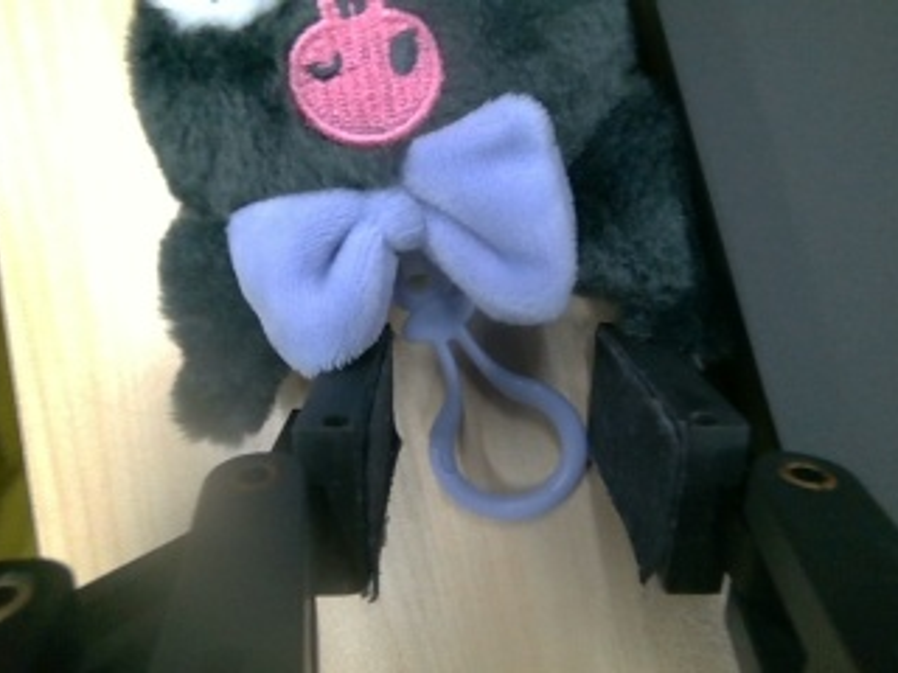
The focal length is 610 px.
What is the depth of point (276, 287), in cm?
10.3
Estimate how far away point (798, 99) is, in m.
0.102
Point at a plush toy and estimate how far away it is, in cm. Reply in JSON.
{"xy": [408, 144], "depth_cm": 9.8}
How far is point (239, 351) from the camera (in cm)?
12.4
